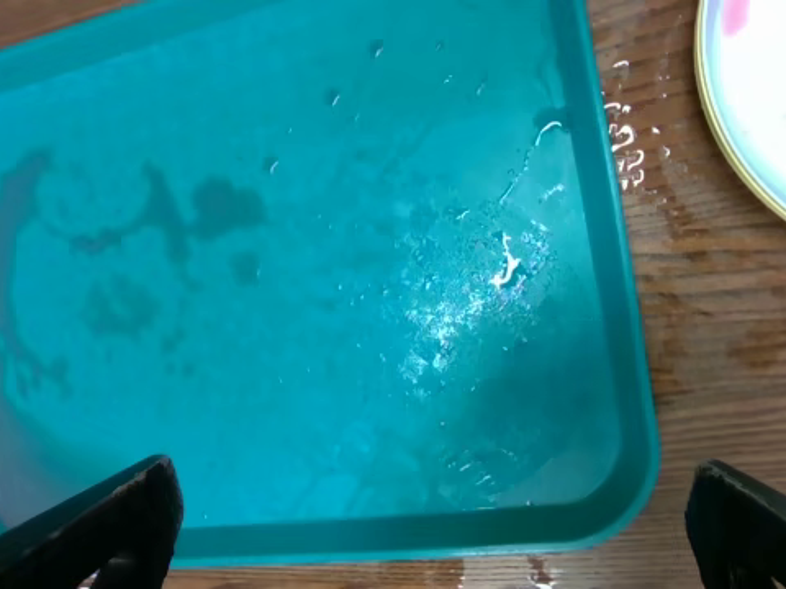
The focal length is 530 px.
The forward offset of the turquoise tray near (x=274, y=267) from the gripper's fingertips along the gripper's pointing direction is 191 mm.
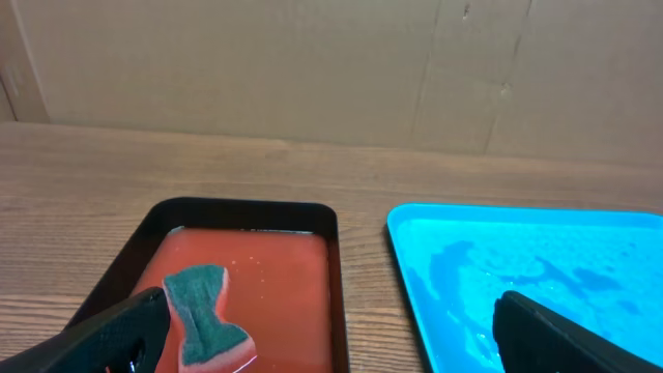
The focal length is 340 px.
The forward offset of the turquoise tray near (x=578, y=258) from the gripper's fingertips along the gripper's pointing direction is 238 mm.
